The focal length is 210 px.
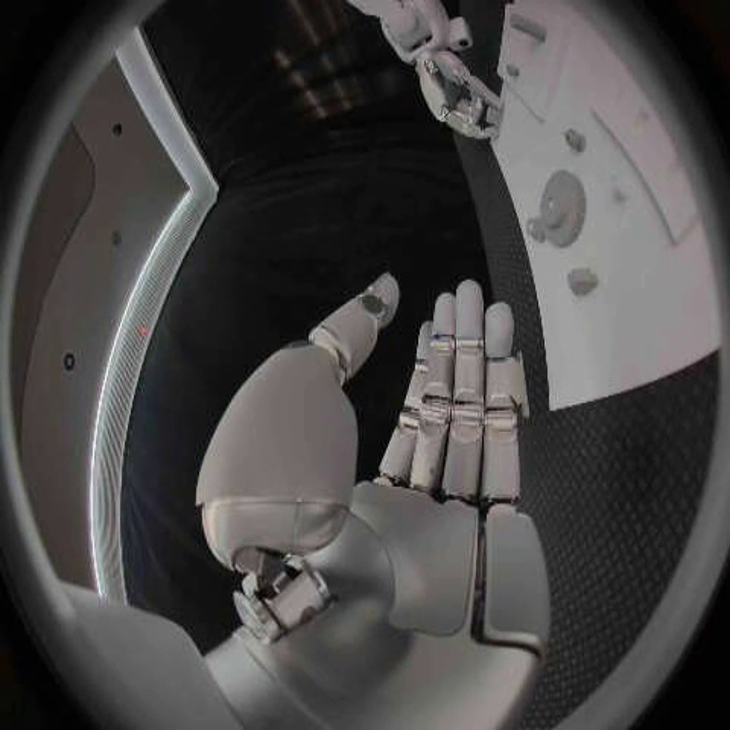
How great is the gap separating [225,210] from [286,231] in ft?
2.996

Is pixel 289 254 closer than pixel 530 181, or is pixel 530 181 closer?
pixel 530 181

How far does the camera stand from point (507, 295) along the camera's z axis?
0.899 ft

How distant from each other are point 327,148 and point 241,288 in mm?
1099

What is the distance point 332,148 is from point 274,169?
1.676 ft

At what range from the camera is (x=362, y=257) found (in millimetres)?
851

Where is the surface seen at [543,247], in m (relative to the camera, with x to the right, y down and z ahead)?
(0.199, -0.108, 0.169)

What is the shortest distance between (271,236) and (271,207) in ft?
0.901

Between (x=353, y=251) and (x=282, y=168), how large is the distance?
3.738 feet

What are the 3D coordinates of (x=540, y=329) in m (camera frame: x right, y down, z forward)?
(0.201, -0.034, 0.190)

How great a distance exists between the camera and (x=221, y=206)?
135.7 cm

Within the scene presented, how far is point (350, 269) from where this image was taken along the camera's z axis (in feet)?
2.762

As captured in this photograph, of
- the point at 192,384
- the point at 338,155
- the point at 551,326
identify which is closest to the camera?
the point at 551,326

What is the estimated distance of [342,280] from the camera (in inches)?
32.69

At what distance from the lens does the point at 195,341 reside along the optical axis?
35.53 inches

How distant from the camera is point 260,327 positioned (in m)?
0.842

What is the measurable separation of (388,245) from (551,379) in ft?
2.659

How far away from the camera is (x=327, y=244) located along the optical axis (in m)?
0.915

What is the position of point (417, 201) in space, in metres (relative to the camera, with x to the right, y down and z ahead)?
(0.242, -0.654, 0.886)

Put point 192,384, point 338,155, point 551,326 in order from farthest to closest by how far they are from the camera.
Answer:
1. point 338,155
2. point 192,384
3. point 551,326

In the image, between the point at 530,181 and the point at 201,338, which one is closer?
the point at 530,181

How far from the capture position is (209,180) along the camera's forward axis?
4.489 ft
